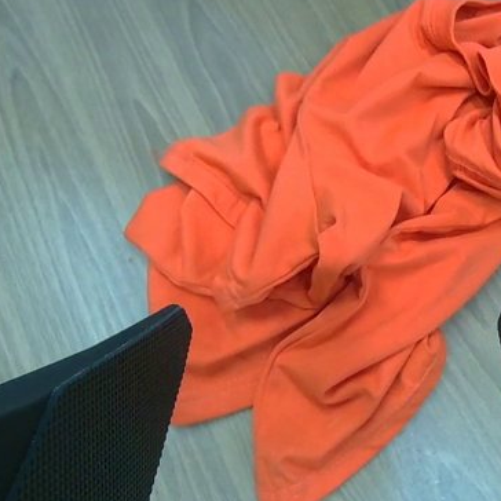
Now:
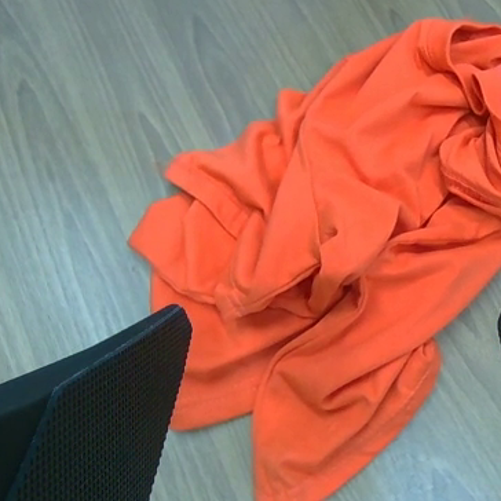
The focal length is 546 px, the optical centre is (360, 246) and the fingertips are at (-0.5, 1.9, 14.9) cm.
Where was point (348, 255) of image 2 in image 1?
[348, 244]
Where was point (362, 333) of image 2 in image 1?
[365, 325]
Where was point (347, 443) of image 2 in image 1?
[350, 438]
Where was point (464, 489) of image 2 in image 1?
[472, 483]
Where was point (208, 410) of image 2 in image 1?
[208, 405]
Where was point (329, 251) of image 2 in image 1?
[328, 240]
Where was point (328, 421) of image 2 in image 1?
[330, 416]
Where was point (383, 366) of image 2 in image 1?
[386, 359]
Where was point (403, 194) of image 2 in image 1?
[407, 180]
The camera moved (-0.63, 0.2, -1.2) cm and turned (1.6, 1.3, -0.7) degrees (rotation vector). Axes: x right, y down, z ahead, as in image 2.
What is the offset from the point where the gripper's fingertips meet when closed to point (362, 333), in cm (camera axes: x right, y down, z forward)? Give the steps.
Match in image 1: (365, 325)
Lens distortion: small, but there's too little parallax to triangulate reliably
Depth: about 32.4 cm
Right of the camera = (x - centre x) * depth / focal length = (362 - 360) * 32.4 / 546 = 0.1 cm
Down from the camera = (y - centre y) * depth / focal length = (333 - 246) * 32.4 / 546 = 5.2 cm
From the fingertips = (right, down, depth) - fingertips = (0.1, 5.2, 32.4) - (-0.5, 1.9, 14.9) = (0.6, 3.3, 17.5) cm
Between the fingers? no
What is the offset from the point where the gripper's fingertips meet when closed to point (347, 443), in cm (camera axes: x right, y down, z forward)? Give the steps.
Match in image 1: (350, 438)
Lens distortion: small
With the camera's turn undone = (350, 438) rotated by (-1.6, -1.3, 0.7) degrees = (335, 455)
Shift in x = 335 - 347 = -12 px
Pixels from centre = 335 - 360 = -25 px
Depth = (focal length * move right - pixels from centre * move ahead) / shift = (546 * (-0.63) - (-25) * (-1.2)) / (-12) = (-343.98 - 30) / (-12) = -373.98 / (-12) = 31.2 cm
Right of the camera = (x - centre x) * depth / focal length = (347 - 360) * 31.2 / 546 = -0.7 cm
Down from the camera = (y - centre y) * depth / focal length = (443 - 246) * 31.2 / 546 = 11.3 cm
From the fingertips = (right, down, depth) - fingertips = (-0.7, 11.3, 31.2) - (-0.5, 1.9, 14.9) = (-0.2, 9.4, 16.3) cm
Between the fingers? no
